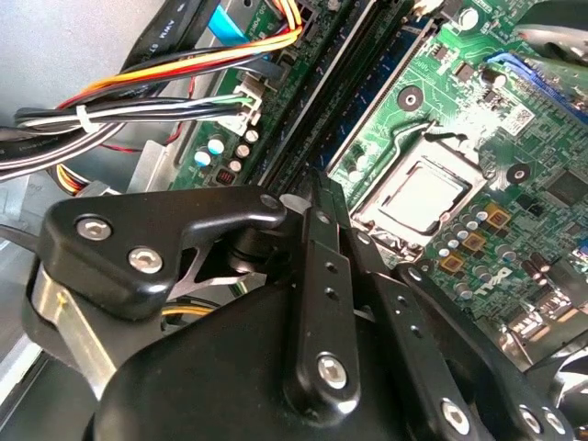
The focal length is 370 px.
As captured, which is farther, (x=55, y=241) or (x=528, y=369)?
(x=528, y=369)

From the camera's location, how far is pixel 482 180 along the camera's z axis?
0.623 feet

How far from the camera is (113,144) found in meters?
0.199

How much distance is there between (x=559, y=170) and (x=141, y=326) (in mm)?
213

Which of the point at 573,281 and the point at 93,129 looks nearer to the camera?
the point at 93,129

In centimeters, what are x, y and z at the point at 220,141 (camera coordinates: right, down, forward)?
(-3.5, -3.7, 17.6)

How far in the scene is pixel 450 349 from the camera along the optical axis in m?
0.100

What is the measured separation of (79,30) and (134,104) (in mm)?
85

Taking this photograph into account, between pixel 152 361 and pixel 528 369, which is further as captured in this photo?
pixel 528 369

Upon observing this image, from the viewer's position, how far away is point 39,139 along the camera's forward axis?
12.4 centimetres

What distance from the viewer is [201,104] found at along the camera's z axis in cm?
13.4

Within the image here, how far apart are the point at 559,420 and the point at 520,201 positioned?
14.4 centimetres

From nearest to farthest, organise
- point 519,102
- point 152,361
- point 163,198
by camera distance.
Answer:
point 152,361, point 163,198, point 519,102

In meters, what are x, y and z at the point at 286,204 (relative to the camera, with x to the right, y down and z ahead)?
(-0.002, -0.005, 0.132)

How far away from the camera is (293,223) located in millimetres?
123

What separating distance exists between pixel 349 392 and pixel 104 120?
4.45 inches

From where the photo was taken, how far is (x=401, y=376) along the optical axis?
0.248 ft

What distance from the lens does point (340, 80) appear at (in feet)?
0.528

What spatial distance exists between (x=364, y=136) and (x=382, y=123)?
0.011 m

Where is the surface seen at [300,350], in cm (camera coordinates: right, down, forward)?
(0.1, 2.4, 6.7)

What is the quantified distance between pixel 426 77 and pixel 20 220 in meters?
0.187

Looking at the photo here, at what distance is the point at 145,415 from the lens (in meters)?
0.052

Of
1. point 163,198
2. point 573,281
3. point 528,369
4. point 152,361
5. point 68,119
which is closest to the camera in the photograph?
point 152,361
